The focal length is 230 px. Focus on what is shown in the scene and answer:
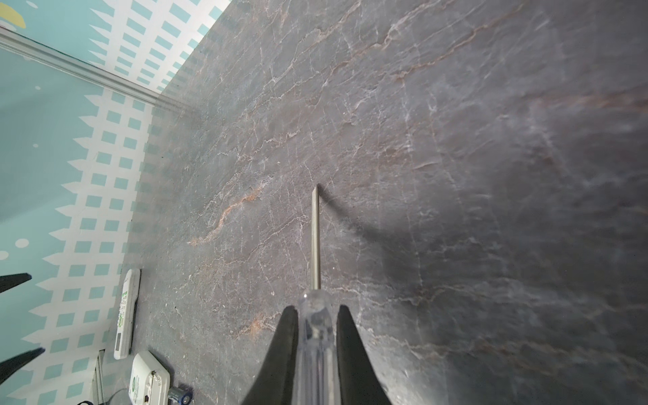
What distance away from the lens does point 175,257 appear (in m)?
0.326

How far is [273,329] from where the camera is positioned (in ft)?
0.522

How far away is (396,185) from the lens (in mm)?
114

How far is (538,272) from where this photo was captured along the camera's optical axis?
75 millimetres

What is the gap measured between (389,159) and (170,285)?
35.1 centimetres

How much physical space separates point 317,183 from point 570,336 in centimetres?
12.3

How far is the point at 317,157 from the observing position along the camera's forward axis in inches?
6.17

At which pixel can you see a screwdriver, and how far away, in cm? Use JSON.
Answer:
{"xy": [316, 238], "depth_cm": 13.9}

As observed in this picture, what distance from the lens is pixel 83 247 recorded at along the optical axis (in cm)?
63.7

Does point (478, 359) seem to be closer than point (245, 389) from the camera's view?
Yes

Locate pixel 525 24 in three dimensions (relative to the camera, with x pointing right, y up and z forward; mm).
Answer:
(81, 62, 89)

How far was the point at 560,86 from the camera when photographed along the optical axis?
7.9 cm

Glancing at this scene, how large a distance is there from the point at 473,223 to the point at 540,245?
0.065 feet

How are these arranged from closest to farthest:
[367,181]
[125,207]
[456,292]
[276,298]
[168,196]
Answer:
[456,292]
[367,181]
[276,298]
[168,196]
[125,207]

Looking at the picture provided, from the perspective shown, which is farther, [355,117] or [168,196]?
[168,196]

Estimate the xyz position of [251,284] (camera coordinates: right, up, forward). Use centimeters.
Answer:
(-5.5, -6.9, 18.6)

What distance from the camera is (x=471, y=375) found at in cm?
8.3

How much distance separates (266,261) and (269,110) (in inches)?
5.01
